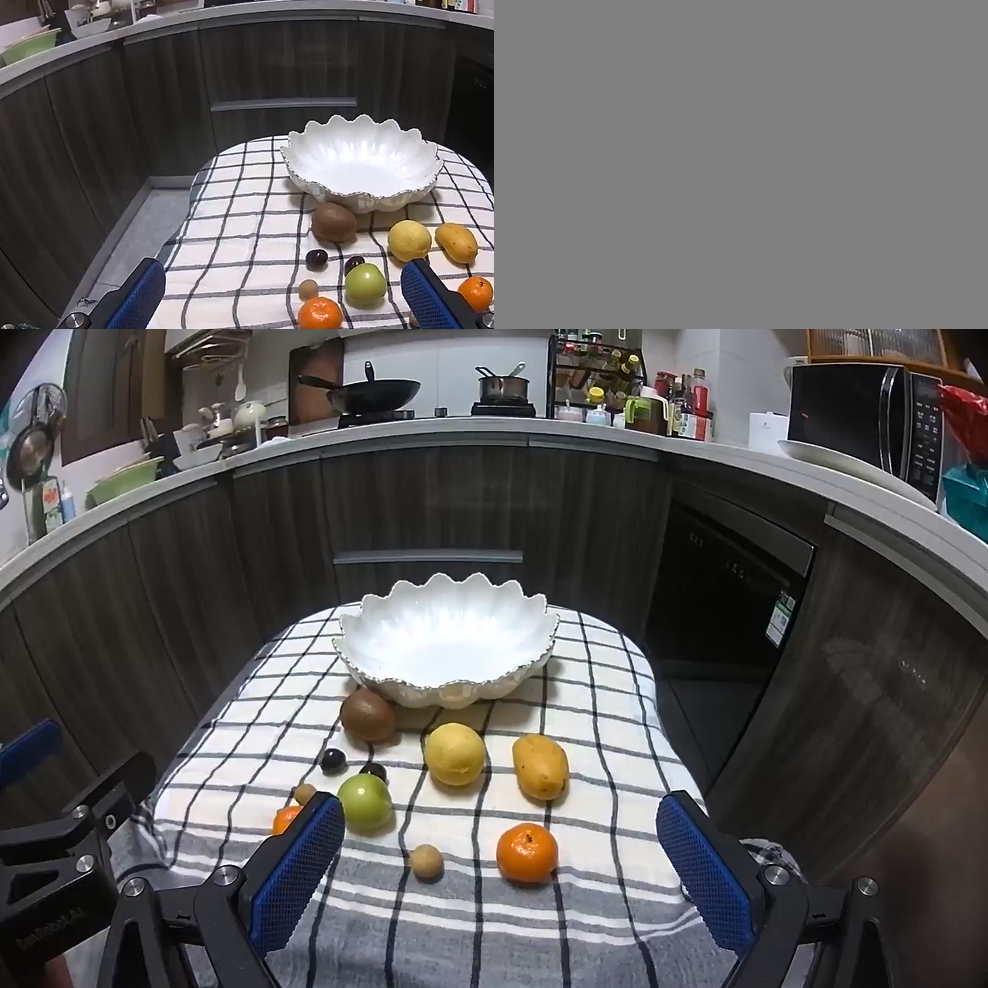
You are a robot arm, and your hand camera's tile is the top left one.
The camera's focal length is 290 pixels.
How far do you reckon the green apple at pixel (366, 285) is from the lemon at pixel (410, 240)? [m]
0.089 m or so.
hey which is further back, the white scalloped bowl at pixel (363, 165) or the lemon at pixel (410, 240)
The white scalloped bowl sits farther back.
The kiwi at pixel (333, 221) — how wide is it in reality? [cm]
6.2 cm or so.
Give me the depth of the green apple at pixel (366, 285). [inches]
Roughly 11.1 in.
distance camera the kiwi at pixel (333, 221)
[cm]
I'd say 37.3 cm.
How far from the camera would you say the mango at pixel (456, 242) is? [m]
Looks like 0.328 m.
